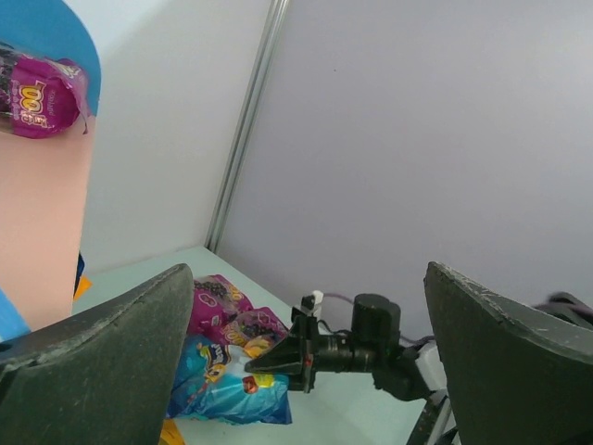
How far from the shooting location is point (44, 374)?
68 mm

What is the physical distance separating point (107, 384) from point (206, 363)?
20.74 inches

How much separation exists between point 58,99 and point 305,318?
0.43 metres

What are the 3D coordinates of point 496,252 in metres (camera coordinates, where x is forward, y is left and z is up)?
(0.767, -0.394, -0.059)

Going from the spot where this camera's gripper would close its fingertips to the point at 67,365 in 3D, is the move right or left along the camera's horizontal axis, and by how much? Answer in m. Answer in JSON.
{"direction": "left", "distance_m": 0.047}

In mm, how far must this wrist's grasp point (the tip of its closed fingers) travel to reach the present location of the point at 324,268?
841

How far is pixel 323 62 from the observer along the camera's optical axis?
90.9 cm

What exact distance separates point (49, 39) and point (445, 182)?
68.8 centimetres

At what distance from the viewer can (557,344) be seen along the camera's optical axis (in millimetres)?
71

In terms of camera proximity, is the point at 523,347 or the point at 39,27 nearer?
the point at 523,347

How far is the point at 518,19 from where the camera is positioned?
697mm

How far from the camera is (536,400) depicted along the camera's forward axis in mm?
73

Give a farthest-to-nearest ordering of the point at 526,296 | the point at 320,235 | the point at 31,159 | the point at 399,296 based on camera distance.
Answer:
the point at 320,235 → the point at 399,296 → the point at 526,296 → the point at 31,159

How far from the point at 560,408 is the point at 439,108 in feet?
2.65

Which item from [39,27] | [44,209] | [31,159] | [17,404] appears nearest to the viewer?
[17,404]

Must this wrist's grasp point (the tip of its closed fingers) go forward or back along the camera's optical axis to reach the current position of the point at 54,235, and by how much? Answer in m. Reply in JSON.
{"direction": "forward", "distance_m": 0.116}

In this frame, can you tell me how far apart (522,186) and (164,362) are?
0.77m

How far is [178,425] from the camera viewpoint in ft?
2.02

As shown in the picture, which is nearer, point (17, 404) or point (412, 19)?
point (17, 404)

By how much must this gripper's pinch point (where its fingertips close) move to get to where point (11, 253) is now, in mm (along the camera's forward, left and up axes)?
(86, 169, 0)

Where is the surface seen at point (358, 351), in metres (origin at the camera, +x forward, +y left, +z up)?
(0.591, -0.093, -0.193)

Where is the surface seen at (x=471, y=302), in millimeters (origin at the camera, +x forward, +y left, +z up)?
(103, -46, -21)

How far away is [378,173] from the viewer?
874mm

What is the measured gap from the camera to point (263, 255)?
3.547 feet

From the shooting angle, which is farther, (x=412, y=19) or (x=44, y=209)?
(x=412, y=19)

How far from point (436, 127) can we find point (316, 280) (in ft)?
1.51

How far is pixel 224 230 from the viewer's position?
1144 millimetres
